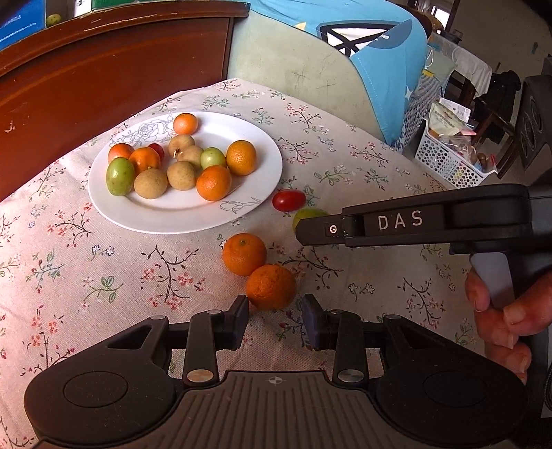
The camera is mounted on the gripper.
**Out of the blue cloth @ (373, 62) and point (85, 162), which is closer in?**
point (85, 162)

**How far back from the lens is the red tomato @ (289, 199)? A rough figure will do.**
approximately 23 cm

**Please tell me the depth of the white basket @ (449, 162) as seen from the camera. A rough figure will do.**
approximately 97 cm

**Work out how far the red tomato @ (289, 199) is from the blue cloth @ (373, 62). A rough figure will do.**
approximately 25 cm

**which one is more distant point (308, 259) or point (442, 48)**
point (442, 48)

**How far does the camera sit from point (412, 91)? A rough figure will do.**
approximately 29 cm

**Which of point (155, 123) and point (322, 241) is the camera farther from?**
point (155, 123)

